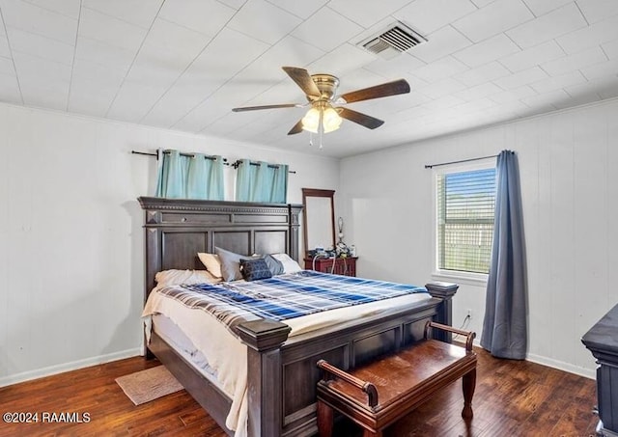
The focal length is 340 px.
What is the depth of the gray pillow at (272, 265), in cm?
426.6
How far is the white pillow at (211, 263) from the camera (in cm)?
393.6
